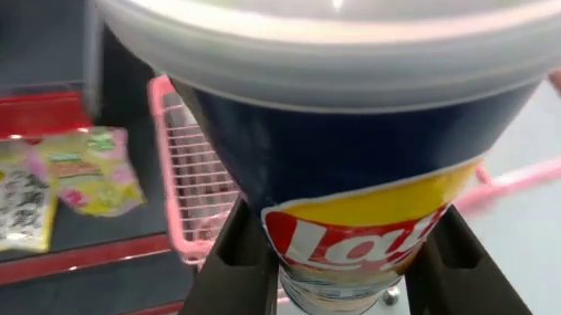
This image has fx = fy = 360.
Measured from the camera, the spot at column 126, row 88 is 0.76 m away.
From the look of it, the spot at column 58, row 2 is 0.39 m from the camera.
The spot at column 91, row 293 appears at a camera distance of 1.01 m.
From where the picture was taken, the spot at column 87, row 118 is about 0.35 m away.
From the look of it, the spot at column 60, row 21 is 0.38 m from the camera.
